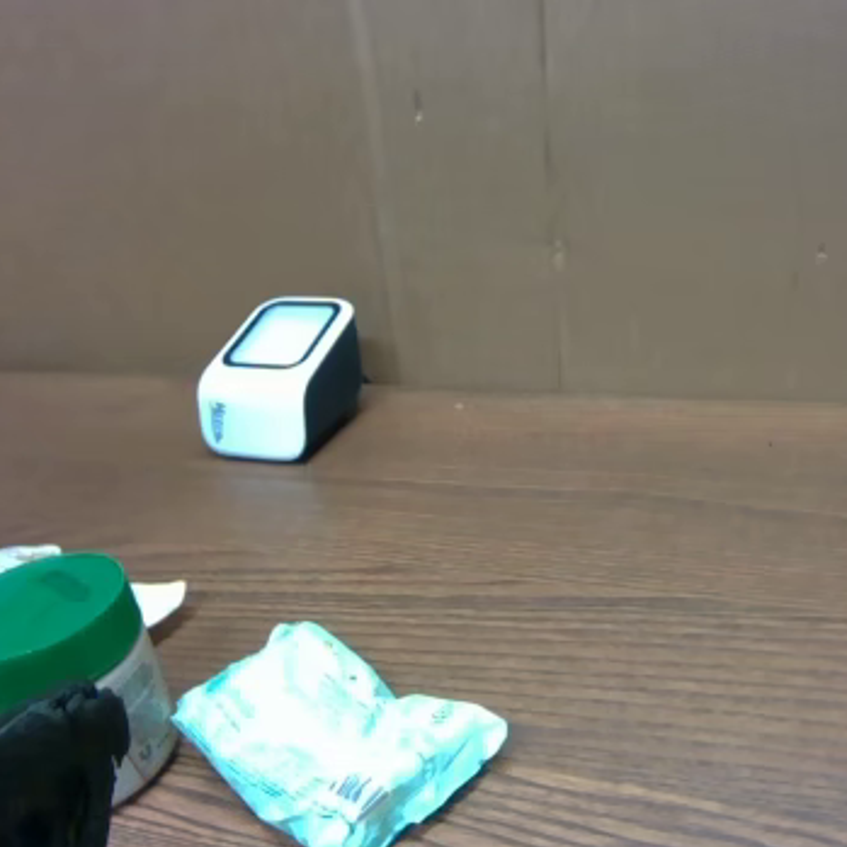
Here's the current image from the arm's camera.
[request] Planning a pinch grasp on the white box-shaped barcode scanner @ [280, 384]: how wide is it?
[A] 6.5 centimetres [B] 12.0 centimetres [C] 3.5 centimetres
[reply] B
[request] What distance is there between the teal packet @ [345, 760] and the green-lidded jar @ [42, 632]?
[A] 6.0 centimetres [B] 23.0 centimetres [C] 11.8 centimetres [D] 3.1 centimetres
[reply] C
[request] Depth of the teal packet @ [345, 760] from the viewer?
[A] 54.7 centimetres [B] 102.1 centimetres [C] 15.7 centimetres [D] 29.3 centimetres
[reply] D
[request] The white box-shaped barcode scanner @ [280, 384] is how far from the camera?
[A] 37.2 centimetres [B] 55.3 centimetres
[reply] B
